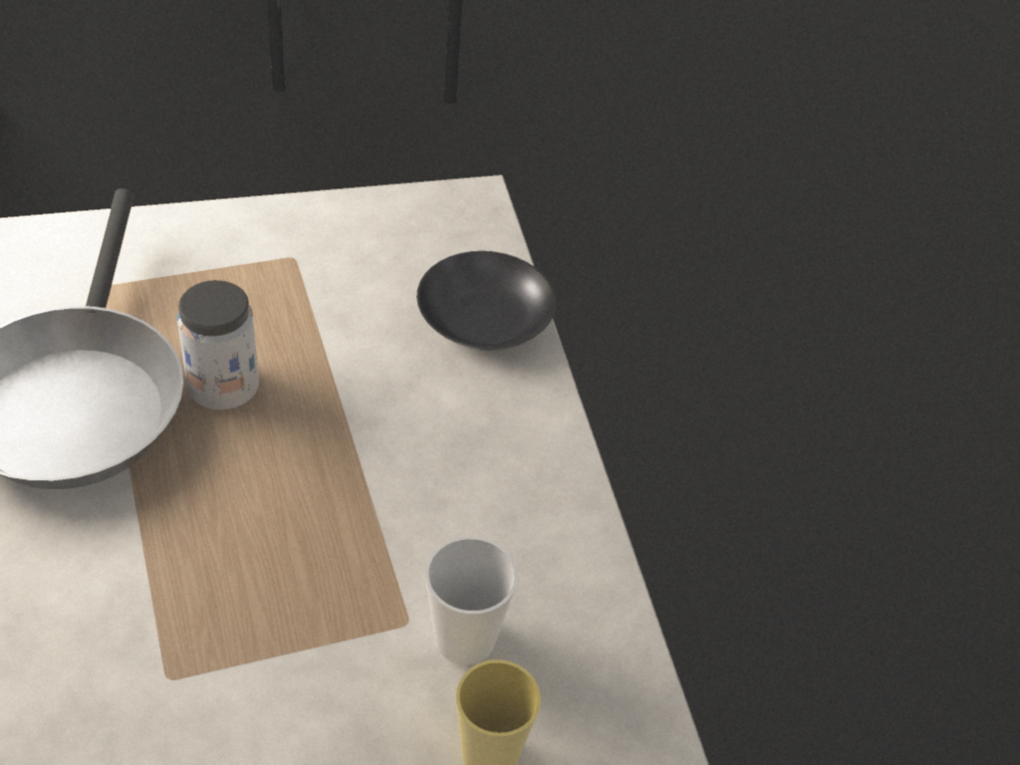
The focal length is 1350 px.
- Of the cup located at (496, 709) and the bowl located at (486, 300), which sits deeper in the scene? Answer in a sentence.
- Of the cup located at (496, 709) and the bowl located at (486, 300), the more remote from the camera is the bowl.
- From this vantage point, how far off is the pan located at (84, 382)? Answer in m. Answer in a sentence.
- Along the camera's viewing axis, the pan located at (84, 382) is 1.44 m out.
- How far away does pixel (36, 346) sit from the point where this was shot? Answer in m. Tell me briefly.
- Pixel (36, 346) has a depth from the camera of 1.46 m.
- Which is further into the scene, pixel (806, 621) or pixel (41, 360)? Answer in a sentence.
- Out of pixel (806, 621) and pixel (41, 360), the one further from the camera is pixel (806, 621).
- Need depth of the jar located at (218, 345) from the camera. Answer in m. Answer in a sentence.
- Measured from the camera, the jar located at (218, 345) is 1.36 m away.
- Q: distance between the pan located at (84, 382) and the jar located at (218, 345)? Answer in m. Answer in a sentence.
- The estimated distance from the jar located at (218, 345) to the pan located at (84, 382) is 0.19 m.
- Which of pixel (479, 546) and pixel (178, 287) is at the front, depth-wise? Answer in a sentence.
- Between pixel (479, 546) and pixel (178, 287), the one closer to the camera is pixel (479, 546).
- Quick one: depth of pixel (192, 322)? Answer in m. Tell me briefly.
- Pixel (192, 322) is at a depth of 1.35 m.
